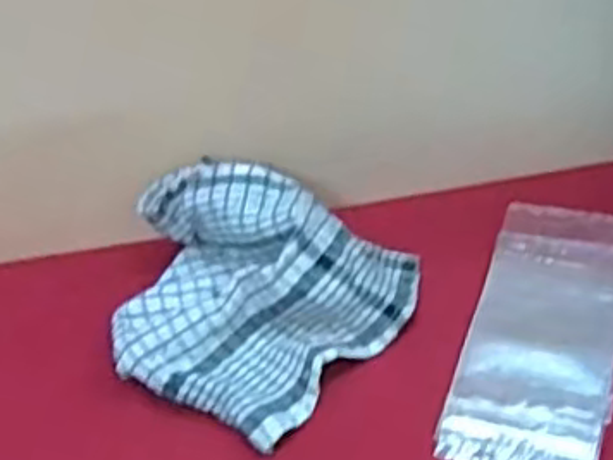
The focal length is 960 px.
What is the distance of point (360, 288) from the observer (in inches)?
25.91

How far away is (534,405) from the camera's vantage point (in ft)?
1.98

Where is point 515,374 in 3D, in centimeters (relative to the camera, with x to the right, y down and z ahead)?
(13.8, 9.5, 62.5)

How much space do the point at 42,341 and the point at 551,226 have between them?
0.40 metres

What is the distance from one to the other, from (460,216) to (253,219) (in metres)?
0.17

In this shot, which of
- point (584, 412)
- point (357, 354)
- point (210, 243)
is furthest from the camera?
point (210, 243)

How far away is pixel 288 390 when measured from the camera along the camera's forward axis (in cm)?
64.4

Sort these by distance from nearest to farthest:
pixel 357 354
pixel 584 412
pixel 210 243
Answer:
pixel 584 412, pixel 357 354, pixel 210 243

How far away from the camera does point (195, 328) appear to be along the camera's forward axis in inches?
25.92

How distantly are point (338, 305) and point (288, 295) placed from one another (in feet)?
0.11

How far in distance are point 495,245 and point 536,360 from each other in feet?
0.37

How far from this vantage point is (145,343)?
0.66 m

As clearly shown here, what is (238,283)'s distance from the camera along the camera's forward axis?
26.38 inches

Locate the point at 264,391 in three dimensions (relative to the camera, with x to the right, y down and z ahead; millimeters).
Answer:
(-28, 107, 642)

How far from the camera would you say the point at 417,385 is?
63.6cm

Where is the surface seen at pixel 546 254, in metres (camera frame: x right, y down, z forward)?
(0.177, 0.018, 0.698)

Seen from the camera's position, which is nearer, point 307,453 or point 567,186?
point 307,453

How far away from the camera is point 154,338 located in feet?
2.16

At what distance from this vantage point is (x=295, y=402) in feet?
2.09

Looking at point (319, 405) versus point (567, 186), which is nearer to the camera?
point (319, 405)

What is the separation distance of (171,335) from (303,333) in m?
0.09

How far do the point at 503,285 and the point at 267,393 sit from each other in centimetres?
18.5

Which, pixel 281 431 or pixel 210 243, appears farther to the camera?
pixel 210 243
